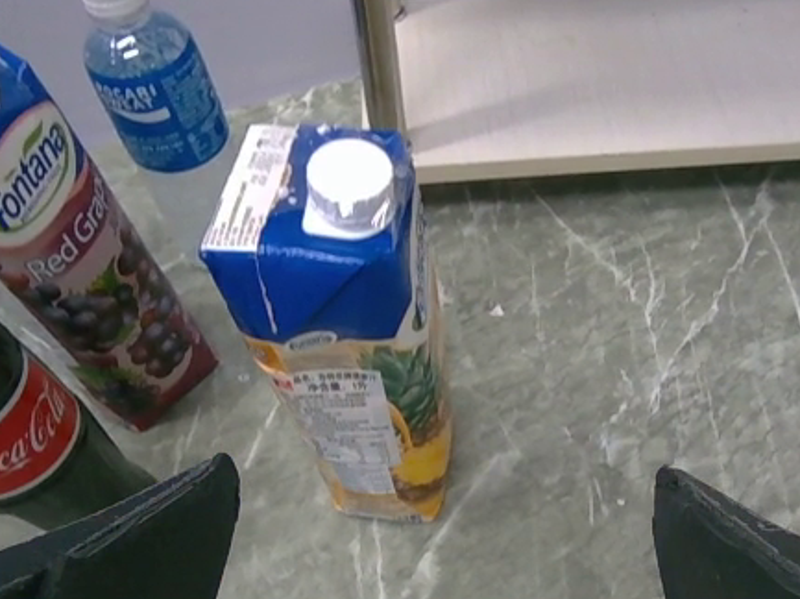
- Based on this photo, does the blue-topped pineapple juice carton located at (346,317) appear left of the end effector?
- yes
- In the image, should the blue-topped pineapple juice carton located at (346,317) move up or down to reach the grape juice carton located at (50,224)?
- up
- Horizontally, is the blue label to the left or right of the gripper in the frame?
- left
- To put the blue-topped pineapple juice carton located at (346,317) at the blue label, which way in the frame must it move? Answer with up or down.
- up
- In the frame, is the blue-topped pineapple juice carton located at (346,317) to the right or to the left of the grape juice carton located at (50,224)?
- right
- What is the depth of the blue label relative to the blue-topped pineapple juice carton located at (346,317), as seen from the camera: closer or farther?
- farther
